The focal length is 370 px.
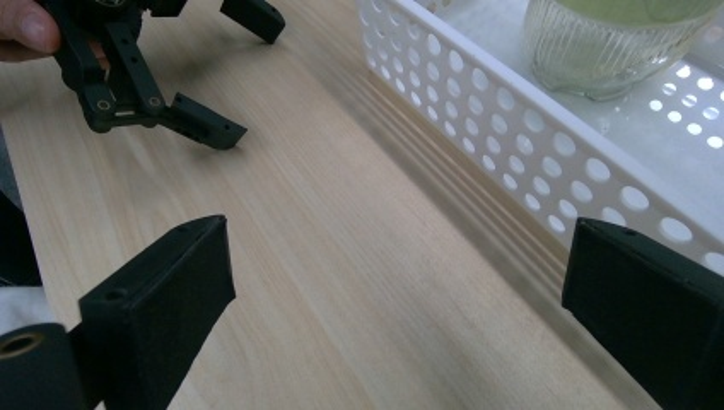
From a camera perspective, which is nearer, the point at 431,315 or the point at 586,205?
the point at 586,205

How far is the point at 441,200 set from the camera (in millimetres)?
194

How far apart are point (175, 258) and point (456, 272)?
0.135m

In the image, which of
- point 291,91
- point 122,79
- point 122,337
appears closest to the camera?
point 122,337

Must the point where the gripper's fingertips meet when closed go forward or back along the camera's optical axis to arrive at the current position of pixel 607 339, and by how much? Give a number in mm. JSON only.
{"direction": "back", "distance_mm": 30}

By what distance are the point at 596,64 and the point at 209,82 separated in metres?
0.233

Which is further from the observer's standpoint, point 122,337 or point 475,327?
point 475,327

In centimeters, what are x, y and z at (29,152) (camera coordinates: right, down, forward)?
(-22.0, -3.5, 24.5)

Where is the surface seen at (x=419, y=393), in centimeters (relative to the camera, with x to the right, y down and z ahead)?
(2.5, 7.9, 15.5)

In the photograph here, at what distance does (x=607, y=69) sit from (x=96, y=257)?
11.05 inches

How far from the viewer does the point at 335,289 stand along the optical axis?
17.9 cm

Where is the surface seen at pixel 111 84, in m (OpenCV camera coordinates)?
(-0.129, -0.063, 0.191)

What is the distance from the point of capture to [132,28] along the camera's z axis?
194 millimetres

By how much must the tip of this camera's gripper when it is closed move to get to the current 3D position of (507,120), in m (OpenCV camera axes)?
(0.050, -0.043, 0.036)

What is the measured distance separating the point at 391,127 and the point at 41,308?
0.806ft

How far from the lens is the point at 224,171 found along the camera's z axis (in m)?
0.219

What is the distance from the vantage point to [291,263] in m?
0.187

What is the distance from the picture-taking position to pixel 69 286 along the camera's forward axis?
196 millimetres

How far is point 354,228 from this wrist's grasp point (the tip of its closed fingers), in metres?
0.082

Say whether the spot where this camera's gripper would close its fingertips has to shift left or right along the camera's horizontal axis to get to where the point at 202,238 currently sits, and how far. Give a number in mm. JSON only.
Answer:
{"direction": "left", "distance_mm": 43}

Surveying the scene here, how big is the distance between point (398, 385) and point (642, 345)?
0.104 m

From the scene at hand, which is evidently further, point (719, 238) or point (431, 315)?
point (431, 315)

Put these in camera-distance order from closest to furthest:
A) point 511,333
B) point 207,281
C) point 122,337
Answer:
1. point 122,337
2. point 207,281
3. point 511,333

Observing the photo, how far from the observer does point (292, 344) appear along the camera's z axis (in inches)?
6.65

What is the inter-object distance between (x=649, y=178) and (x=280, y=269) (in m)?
0.153

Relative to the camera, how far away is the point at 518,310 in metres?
0.165

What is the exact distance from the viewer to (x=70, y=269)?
7.89 inches
